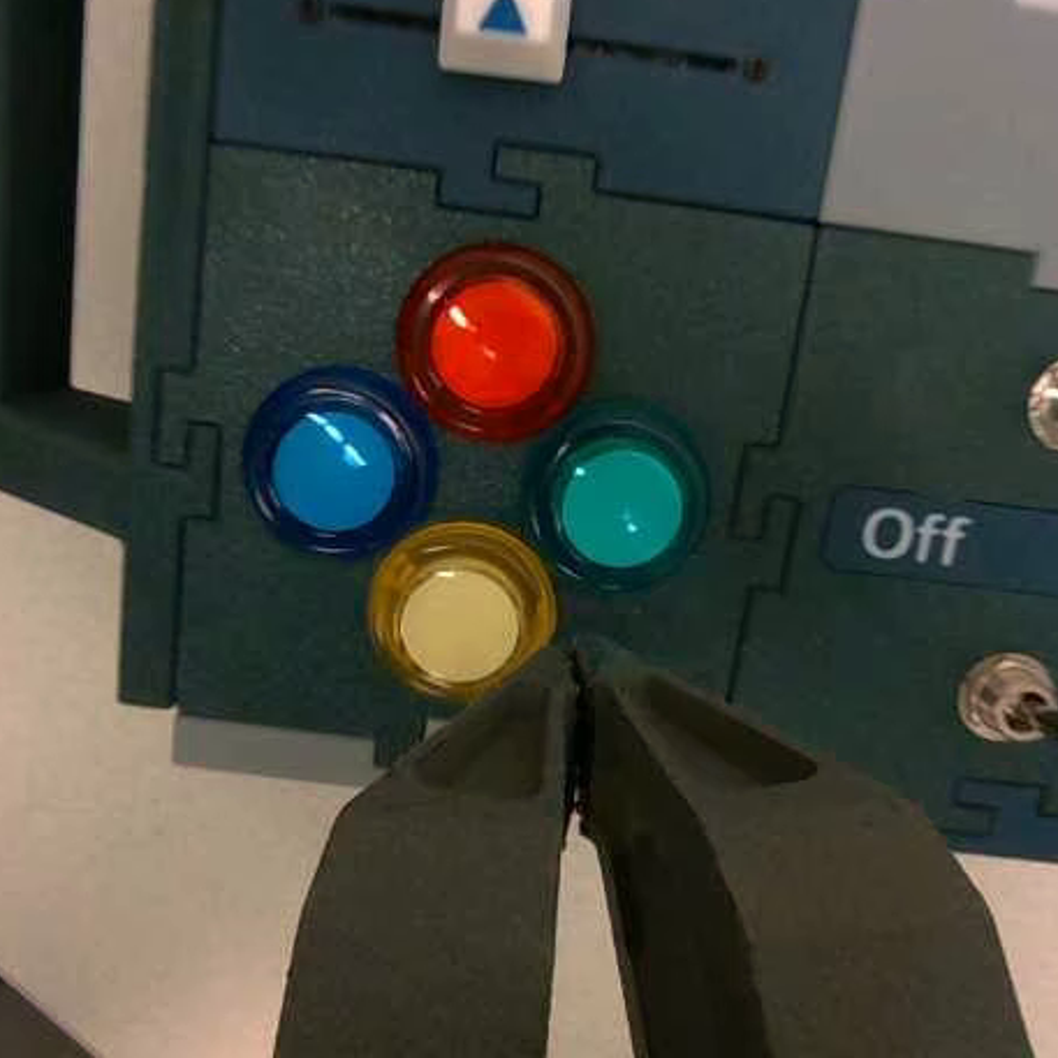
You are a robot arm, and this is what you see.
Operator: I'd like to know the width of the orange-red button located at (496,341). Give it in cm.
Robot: 3.2 cm.
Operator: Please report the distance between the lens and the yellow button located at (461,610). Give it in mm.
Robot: 164 mm.
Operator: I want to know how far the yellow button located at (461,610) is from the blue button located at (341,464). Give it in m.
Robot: 0.031 m.
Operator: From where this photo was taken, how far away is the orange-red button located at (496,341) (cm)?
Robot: 15.4 cm.
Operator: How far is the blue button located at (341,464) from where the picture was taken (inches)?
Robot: 6.2 in.
